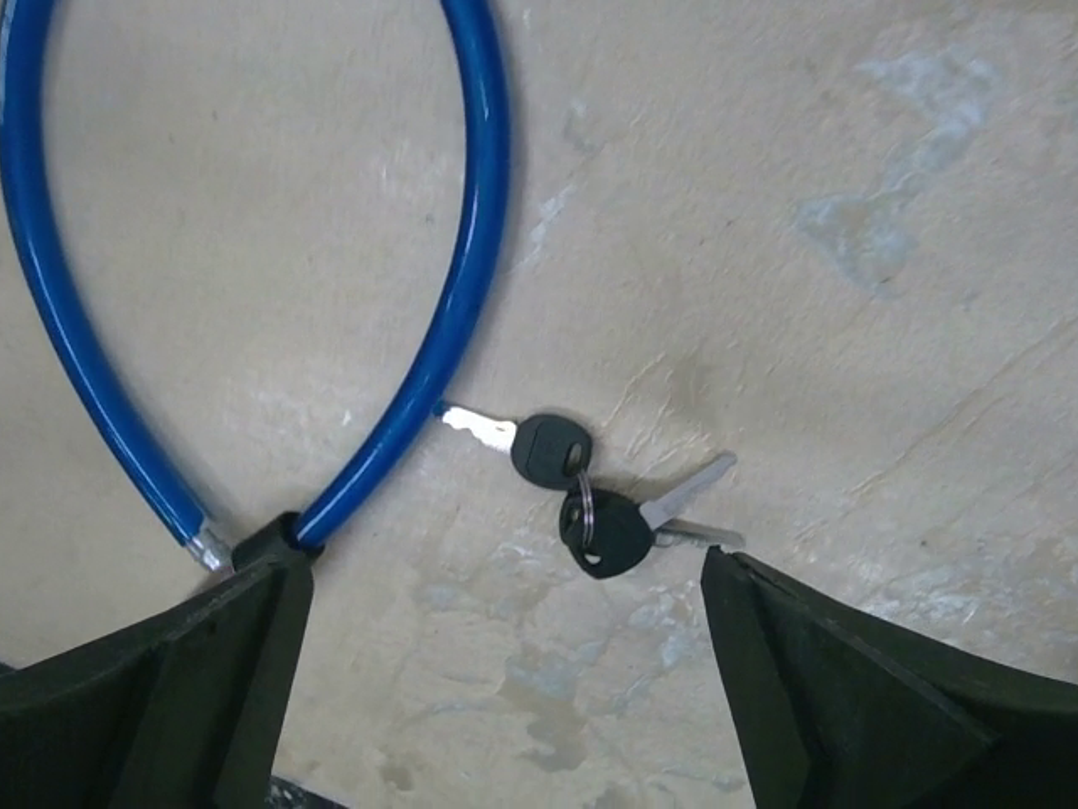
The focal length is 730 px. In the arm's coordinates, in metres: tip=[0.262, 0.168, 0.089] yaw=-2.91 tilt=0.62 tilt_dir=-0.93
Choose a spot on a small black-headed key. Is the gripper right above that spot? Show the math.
Small black-headed key: pixel (630, 521)
Spot straight below the gripper: (574, 493)
Offset right in the picture: about 0.017 m
Offset up in the picture: about -0.007 m
Picture right, in the arm's axes = (cos(yaw), sin(yaw)) = (cos(-2.91), sin(-2.91)) = (-0.973, -0.230)
Picture up, in the arm's axes = (-sin(yaw), cos(yaw)) = (0.230, -0.973)
Move = offset right * picture right + offset up * picture up = 0.017 * (-0.973, -0.230) + (-0.007) * (0.230, -0.973) = (-0.018, 0.003) m
New position = tip + move = (0.262, 0.168) + (-0.018, 0.003) = (0.244, 0.171) m
Length of the move = sqrt((-0.018)^2 + 0.003^2) = 0.018 m
Lined up (within 0.02 m)? 0.018 < 0.02, so yes
